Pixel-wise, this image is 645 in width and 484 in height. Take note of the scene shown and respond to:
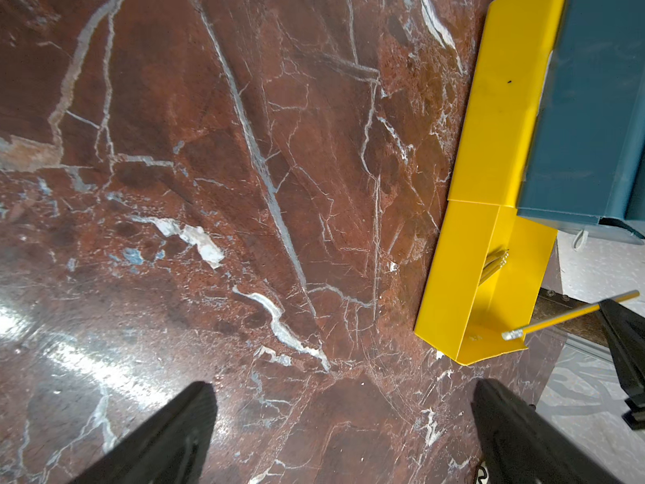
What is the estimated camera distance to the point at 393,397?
0.329 m

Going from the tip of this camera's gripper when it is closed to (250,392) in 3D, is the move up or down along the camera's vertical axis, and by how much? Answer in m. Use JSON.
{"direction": "down", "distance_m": 0.063}

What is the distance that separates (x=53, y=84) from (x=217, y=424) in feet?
0.715

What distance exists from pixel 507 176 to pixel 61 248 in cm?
33.2

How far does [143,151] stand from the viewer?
15.9cm

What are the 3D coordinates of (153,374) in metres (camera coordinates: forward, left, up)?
(0.183, 0.107, -0.080)

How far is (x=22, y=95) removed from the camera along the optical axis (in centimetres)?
13.3

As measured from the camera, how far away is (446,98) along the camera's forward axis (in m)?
0.280

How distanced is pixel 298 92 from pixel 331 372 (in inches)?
9.18

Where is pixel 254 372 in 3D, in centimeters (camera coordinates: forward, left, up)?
(22.1, 5.3, -9.7)

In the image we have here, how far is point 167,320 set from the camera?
0.597 ft

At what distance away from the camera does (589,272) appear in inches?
23.09

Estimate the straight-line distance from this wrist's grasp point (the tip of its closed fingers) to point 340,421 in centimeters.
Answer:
22.9

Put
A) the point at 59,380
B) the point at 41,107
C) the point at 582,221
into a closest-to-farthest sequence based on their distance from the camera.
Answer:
1. the point at 41,107
2. the point at 59,380
3. the point at 582,221

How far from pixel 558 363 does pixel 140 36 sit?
1107 millimetres

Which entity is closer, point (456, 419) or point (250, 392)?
point (250, 392)

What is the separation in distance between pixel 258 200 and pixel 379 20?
0.174 m

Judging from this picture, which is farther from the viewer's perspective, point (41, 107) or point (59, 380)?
point (59, 380)

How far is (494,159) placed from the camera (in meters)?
0.260

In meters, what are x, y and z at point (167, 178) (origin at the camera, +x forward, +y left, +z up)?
(0.167, 0.090, 0.035)

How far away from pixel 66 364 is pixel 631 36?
1.386ft

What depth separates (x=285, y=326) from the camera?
0.229 meters

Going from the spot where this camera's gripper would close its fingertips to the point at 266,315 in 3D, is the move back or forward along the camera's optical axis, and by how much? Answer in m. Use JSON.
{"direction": "forward", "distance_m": 0.123}

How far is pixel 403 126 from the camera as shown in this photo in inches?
10.07

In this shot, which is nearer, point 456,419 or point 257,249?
point 257,249

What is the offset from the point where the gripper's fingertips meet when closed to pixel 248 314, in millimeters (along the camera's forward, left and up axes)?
(114, 62, -1)

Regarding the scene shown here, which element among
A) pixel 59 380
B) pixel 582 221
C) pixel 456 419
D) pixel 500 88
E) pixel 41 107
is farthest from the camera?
pixel 456 419
